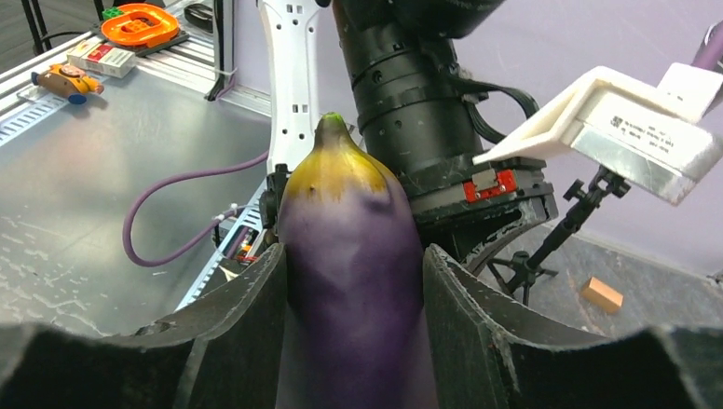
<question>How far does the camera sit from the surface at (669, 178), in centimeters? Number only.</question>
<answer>13</answer>
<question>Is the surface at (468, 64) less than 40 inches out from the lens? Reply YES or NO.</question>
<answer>YES</answer>
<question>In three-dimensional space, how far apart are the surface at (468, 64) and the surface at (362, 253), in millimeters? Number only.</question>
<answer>578</answer>
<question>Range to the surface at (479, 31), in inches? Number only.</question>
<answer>23</answer>
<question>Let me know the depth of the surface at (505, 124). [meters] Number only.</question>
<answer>0.68</answer>
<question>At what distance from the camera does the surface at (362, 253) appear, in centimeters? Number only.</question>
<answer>13</answer>
